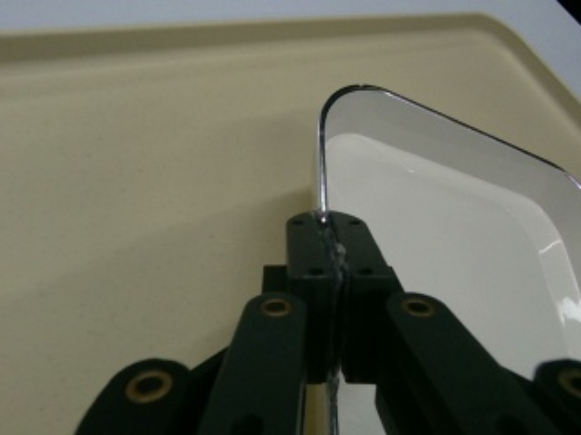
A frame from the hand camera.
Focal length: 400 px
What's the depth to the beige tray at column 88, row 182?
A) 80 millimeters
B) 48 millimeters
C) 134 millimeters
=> C
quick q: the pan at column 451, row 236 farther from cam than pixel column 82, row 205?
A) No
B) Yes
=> B
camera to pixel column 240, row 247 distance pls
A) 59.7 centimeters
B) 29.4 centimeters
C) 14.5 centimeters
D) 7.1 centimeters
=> C
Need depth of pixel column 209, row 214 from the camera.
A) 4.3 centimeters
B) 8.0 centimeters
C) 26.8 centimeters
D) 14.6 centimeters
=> D
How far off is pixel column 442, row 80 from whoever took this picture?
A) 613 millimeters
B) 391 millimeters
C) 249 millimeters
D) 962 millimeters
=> C
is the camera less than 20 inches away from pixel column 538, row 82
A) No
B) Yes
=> B
